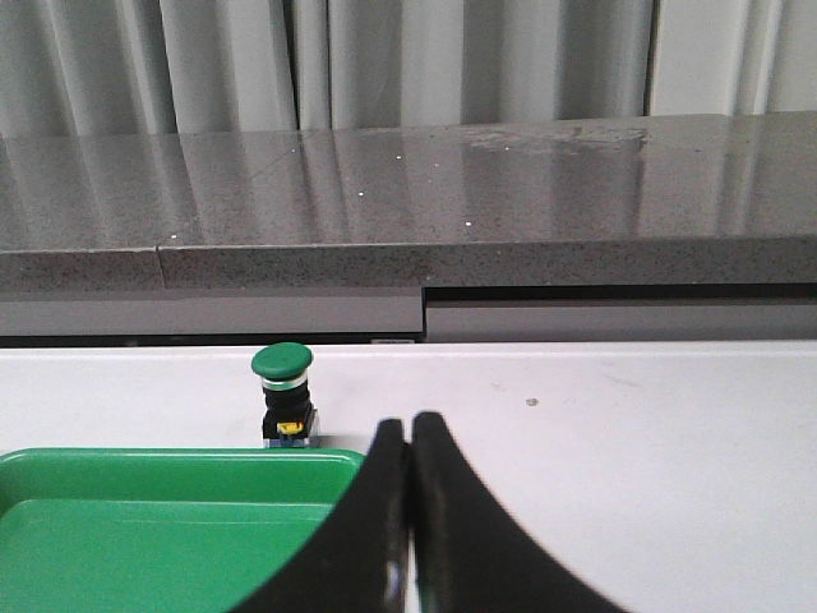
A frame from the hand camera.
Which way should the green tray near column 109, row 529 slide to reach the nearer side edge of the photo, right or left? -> left
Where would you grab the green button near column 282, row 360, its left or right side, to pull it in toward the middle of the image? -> right
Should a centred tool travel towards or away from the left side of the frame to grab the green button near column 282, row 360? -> towards
